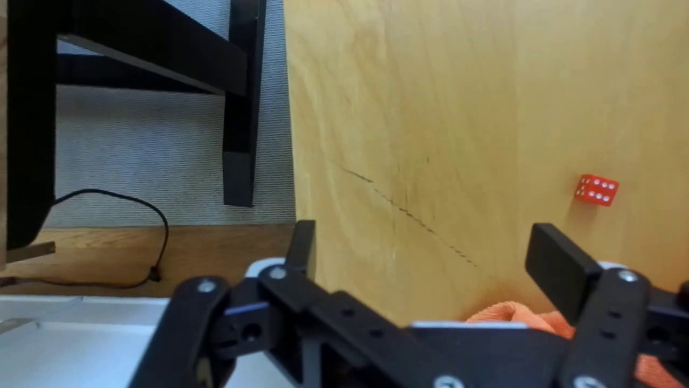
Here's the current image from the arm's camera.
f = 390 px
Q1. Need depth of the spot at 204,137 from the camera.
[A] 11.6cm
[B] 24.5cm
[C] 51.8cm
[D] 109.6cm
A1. D

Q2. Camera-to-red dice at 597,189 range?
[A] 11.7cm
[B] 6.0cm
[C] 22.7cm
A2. C

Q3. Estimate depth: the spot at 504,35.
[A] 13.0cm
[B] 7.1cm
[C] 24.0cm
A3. C

